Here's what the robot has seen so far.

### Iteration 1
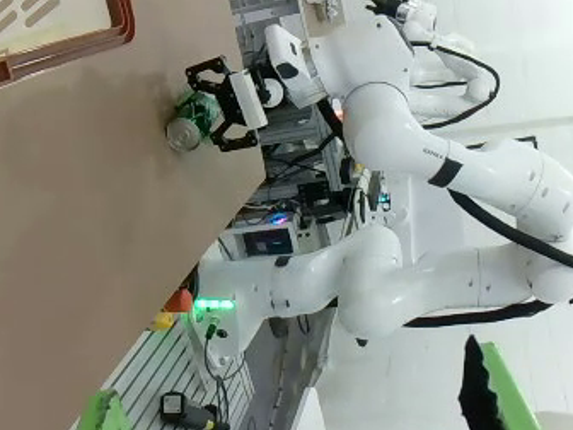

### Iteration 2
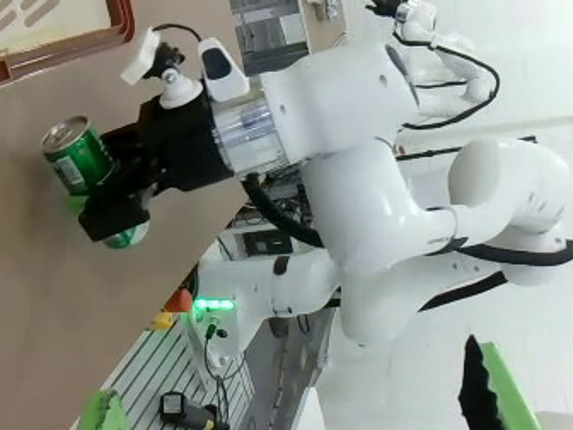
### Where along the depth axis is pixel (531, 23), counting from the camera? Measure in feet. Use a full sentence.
From the viewpoint of this photo, pixel (531, 23) is 13.5ft away.

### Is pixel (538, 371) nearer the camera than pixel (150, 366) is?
No

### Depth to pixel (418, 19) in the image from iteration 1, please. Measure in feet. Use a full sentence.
Pixel (418, 19) in the image from iteration 1 sits 8.8ft from the camera.

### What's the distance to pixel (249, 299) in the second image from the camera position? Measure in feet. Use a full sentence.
The camera is separated from pixel (249, 299) in the second image by 3.7ft.

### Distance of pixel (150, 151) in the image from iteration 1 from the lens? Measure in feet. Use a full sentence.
Measured from the camera, pixel (150, 151) in the image from iteration 1 is 2.6ft away.

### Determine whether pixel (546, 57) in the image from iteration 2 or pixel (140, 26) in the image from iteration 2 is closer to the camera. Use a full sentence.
Between pixel (140, 26) in the image from iteration 2 and pixel (546, 57) in the image from iteration 2, the nearer to the camera turns out to be pixel (140, 26) in the image from iteration 2.

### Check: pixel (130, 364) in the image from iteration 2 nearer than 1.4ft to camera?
No

